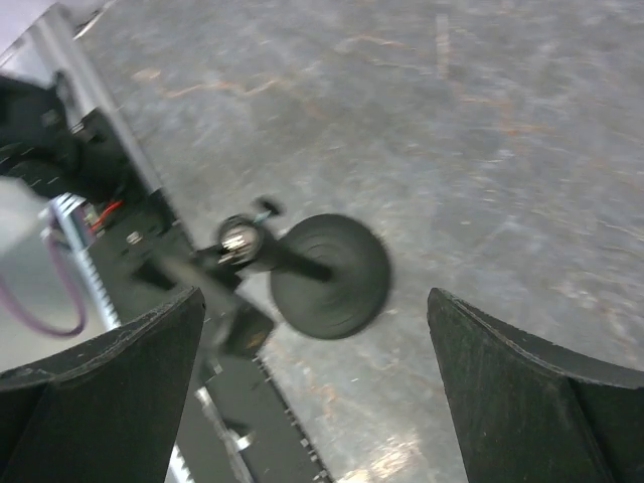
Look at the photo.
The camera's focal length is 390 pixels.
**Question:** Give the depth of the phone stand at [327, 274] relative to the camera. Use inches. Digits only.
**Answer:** 13.3

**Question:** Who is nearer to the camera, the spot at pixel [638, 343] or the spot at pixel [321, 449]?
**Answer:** spot at pixel [638, 343]

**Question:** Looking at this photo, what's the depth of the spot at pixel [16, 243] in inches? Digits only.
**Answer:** 19.1

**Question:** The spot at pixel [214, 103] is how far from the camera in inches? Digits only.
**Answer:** 17.1

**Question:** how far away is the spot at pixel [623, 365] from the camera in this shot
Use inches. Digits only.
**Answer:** 11.0

